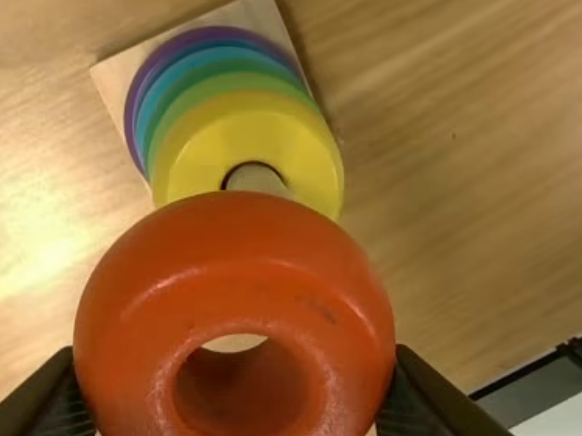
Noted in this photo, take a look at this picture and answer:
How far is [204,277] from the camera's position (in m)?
0.07

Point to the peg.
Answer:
(259, 179)

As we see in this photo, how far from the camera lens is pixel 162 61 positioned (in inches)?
8.79

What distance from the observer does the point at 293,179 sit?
0.533 ft

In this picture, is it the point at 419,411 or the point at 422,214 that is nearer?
the point at 419,411

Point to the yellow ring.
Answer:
(301, 139)

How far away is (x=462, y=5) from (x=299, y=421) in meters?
0.25

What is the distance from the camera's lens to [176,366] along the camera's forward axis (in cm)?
7.6

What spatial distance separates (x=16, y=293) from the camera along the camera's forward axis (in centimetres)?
28.9

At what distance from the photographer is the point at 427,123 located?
304mm

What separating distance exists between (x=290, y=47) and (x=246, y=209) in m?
0.20

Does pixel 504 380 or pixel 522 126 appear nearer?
pixel 522 126

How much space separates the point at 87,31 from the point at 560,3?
0.735 ft

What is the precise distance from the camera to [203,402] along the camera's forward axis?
0.09 metres

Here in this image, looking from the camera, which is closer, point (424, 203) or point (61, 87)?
point (61, 87)

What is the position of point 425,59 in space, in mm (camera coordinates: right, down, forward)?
(64, -76, 293)

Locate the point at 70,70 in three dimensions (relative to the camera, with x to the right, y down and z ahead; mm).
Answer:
(-99, -66, 260)

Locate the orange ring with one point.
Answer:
(234,243)

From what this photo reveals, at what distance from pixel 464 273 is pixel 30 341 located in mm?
227

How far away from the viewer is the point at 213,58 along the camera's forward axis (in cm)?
19.3
